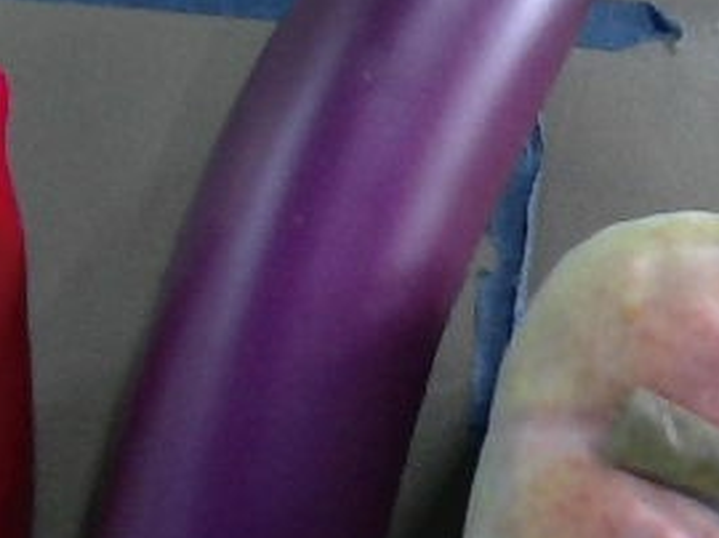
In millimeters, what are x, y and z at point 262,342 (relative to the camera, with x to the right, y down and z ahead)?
(-13, 10, 171)

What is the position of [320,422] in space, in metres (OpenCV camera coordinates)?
(-0.005, 0.021, 0.170)

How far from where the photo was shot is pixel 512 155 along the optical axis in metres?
0.192

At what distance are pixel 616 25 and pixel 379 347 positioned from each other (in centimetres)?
8.5

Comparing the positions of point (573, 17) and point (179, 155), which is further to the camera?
point (179, 155)

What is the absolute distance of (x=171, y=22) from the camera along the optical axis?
8.77 inches

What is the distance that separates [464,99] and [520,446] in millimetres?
59

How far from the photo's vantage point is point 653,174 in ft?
0.704

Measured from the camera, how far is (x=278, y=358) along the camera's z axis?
171 millimetres

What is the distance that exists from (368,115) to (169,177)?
0.051 metres

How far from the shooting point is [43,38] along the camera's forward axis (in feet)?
0.730

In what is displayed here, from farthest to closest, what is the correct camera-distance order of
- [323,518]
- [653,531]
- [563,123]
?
[563,123]
[323,518]
[653,531]

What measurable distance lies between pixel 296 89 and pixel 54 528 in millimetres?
82

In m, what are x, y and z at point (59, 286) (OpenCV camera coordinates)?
(-0.050, 0.003, 0.212)

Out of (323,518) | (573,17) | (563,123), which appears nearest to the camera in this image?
(323,518)

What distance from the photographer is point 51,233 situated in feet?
0.704

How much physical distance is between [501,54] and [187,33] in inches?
2.51

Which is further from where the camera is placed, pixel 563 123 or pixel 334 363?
pixel 563 123

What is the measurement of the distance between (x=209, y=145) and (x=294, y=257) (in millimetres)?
51

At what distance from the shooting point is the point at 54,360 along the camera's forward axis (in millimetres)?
209

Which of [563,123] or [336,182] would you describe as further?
[563,123]

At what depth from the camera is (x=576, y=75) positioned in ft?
0.718

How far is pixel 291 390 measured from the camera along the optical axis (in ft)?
0.557
